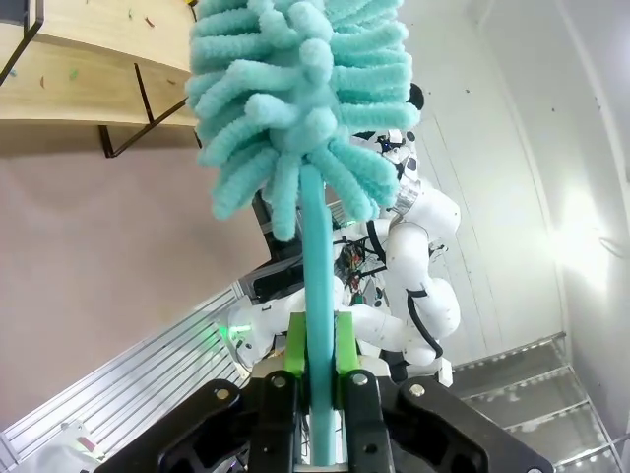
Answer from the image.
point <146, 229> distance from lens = 0.80 m
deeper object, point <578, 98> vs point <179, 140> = point <578, 98>
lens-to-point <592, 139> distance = 1.72 m
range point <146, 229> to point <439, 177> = 3.12 m
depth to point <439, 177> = 3.39 m
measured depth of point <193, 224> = 0.97 m
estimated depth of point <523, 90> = 2.56 m
